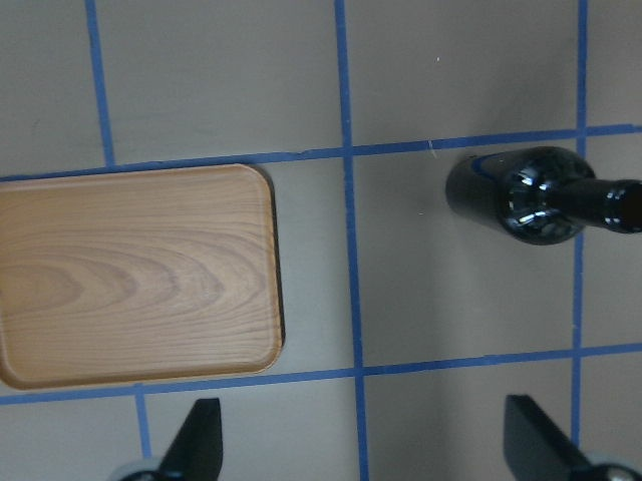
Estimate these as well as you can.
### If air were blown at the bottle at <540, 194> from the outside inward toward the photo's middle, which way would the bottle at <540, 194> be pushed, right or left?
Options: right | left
left

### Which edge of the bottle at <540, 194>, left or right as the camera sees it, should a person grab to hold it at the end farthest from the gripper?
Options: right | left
right

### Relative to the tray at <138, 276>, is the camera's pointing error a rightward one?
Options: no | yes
yes

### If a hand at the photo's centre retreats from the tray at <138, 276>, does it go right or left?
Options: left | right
right

